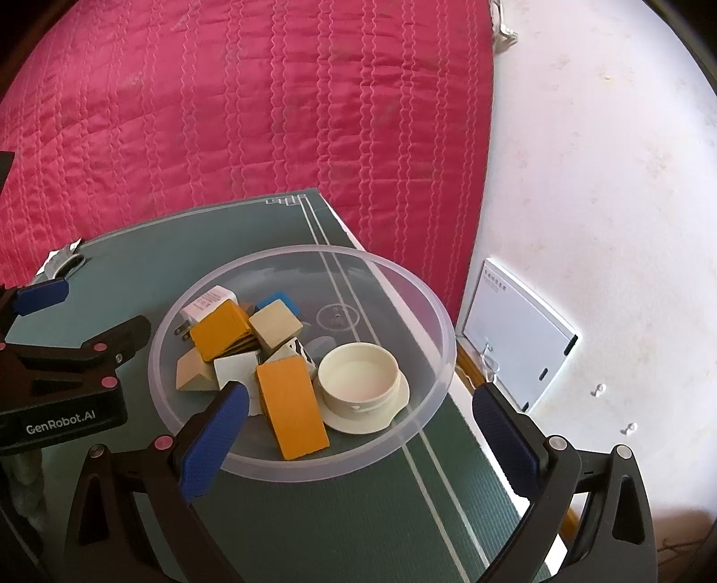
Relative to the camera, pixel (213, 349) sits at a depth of 172 millimeters.
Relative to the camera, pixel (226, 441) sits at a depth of 81 millimeters.
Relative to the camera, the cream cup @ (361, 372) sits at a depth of 171 millimeters.
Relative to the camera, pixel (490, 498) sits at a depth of 119 millimeters.
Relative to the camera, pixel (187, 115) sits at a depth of 398 millimeters.
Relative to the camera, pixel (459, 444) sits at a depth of 152 millimeters.
